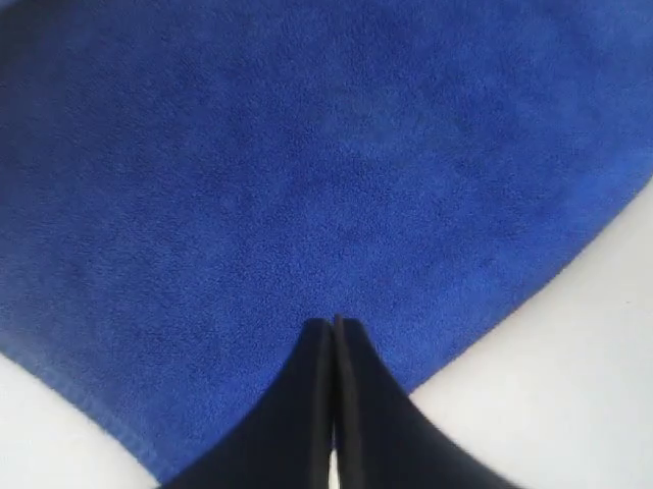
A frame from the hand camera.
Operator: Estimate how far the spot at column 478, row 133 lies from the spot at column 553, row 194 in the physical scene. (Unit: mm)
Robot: ~43 mm
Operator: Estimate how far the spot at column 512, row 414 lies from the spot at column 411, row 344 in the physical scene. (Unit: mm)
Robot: ~60 mm
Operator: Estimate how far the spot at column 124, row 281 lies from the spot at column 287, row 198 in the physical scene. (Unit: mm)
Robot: ~67 mm
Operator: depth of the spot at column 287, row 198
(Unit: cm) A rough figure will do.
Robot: ~19 cm
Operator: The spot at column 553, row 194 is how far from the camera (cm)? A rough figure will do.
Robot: ~21 cm
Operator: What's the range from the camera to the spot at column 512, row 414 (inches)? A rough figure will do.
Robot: ~9 in
